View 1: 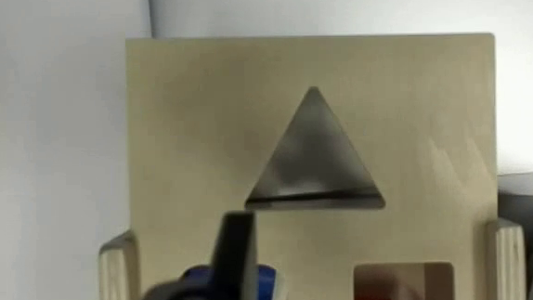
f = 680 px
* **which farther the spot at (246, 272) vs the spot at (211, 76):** The spot at (211, 76).
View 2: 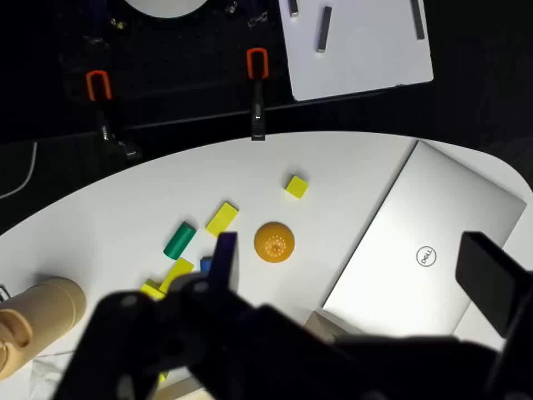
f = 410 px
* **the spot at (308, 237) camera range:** 72.1 centimetres.
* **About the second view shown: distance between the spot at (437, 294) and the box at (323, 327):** 22.0 centimetres.
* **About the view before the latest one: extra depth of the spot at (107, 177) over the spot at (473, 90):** 13.9 centimetres.
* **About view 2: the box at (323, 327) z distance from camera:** 67.8 centimetres.
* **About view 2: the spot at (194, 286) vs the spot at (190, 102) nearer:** The spot at (194, 286).
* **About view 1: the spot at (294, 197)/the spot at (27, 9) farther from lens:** The spot at (27, 9).
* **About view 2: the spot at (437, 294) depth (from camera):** 72.4 centimetres.
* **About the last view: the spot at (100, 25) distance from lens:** 60.4 centimetres.
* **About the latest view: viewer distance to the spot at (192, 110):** 61.6 centimetres.
